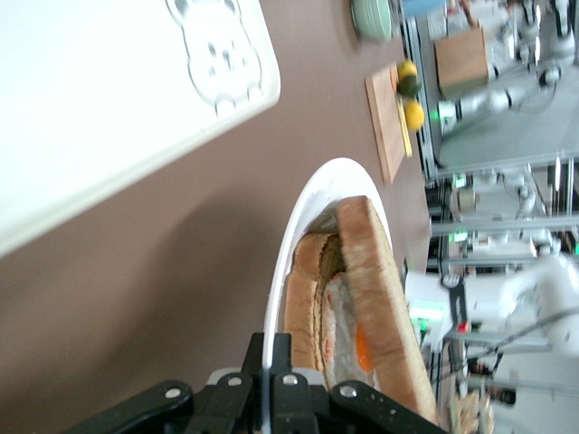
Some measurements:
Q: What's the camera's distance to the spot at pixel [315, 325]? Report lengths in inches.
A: About 7.3 in.
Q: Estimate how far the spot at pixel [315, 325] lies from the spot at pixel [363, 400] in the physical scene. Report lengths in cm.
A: About 8.1 cm.
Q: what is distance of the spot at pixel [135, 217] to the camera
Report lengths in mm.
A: About 220 mm.
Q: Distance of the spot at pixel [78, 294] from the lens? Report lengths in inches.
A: About 7.3 in.
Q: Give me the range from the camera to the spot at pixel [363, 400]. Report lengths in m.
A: About 0.104 m.
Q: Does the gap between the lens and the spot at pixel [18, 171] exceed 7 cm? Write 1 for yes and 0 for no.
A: 1
